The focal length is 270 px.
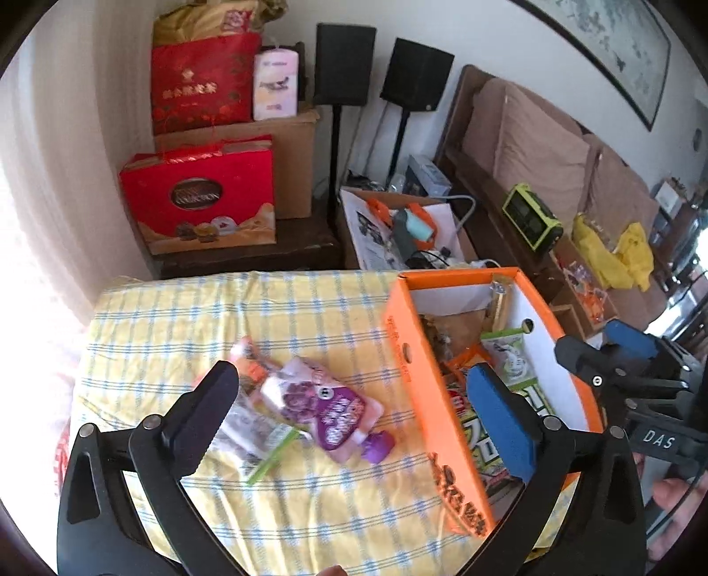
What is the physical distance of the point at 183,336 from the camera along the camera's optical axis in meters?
0.253

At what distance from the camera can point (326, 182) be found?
0.902 meters

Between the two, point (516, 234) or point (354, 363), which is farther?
point (516, 234)

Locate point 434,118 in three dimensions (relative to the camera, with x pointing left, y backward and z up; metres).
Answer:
(-0.314, -0.862, 0.632)

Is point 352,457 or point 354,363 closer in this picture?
point 352,457

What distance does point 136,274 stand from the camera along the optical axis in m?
0.395

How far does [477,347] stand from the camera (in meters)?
0.281

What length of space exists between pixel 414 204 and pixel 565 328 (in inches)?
20.42

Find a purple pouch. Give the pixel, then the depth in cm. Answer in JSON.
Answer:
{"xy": [322, 407], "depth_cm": 21.6}

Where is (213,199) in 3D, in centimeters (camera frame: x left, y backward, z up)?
(27.5, -47.4, 17.2)

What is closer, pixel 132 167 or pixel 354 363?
pixel 354 363

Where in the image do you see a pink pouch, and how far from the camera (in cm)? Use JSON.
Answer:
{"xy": [248, 359], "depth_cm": 24.0}

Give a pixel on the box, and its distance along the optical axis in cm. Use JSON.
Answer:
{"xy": [416, 377], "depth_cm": 22.8}

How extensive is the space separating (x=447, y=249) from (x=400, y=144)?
0.408 m

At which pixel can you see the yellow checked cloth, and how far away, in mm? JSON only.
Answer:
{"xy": [176, 319], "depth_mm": 263}

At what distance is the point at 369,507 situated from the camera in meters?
0.177

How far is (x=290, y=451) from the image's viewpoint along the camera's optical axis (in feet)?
0.664

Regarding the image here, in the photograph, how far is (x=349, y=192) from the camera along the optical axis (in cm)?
67.0

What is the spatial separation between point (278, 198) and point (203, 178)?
212 mm

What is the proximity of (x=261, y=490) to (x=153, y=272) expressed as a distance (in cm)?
52.1

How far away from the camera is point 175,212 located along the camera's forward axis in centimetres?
46.5

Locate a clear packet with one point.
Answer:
(256, 430)
